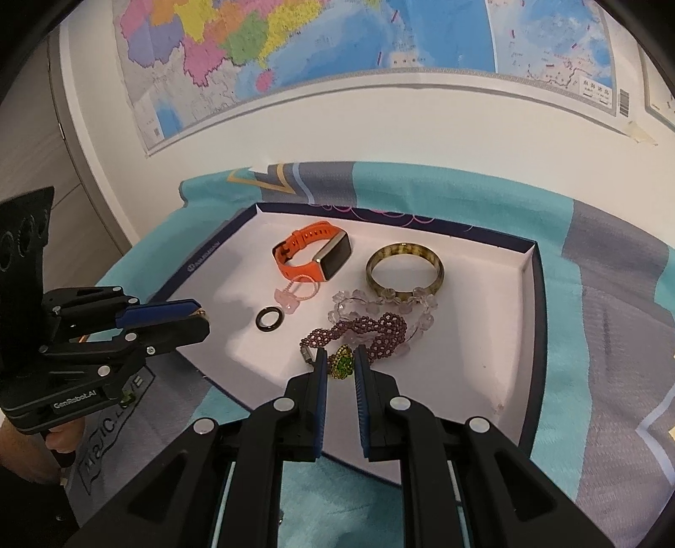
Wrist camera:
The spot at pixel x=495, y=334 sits 5.9 in from the camera.
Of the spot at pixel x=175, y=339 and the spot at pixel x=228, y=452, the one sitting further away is the spot at pixel x=175, y=339.
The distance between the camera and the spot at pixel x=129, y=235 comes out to 40.4 in.
